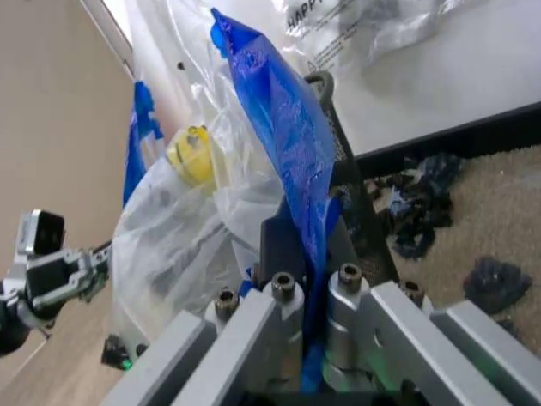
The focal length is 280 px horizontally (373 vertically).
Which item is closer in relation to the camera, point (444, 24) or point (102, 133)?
point (444, 24)

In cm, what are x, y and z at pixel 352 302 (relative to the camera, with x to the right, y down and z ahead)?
(2.7, 2.4, 9.1)

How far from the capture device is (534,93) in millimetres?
390

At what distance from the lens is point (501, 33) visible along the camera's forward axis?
37.6cm

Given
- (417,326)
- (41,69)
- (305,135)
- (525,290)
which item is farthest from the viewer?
(41,69)

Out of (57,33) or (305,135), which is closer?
(305,135)

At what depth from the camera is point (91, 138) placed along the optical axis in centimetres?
207.5

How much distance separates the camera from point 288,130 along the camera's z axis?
112 mm

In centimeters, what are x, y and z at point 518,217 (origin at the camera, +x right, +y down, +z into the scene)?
(31.8, 1.4, 35.9)

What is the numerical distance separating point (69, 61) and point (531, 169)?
2.52 metres

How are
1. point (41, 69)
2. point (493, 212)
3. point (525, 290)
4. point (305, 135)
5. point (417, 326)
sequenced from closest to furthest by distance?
point (417, 326)
point (305, 135)
point (525, 290)
point (493, 212)
point (41, 69)

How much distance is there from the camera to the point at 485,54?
39.7cm

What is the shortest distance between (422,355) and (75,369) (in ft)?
4.88

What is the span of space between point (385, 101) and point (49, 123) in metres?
2.26

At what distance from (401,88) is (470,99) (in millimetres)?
104

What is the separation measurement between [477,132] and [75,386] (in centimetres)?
137.8

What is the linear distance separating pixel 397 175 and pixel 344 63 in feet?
0.72

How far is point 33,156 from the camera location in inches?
73.35

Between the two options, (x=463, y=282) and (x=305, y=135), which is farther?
(x=463, y=282)

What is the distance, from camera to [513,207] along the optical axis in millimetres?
373

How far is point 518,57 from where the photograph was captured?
1.245 feet

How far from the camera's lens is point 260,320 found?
0.07 meters

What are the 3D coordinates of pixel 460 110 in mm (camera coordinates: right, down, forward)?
(310, -113, 455)
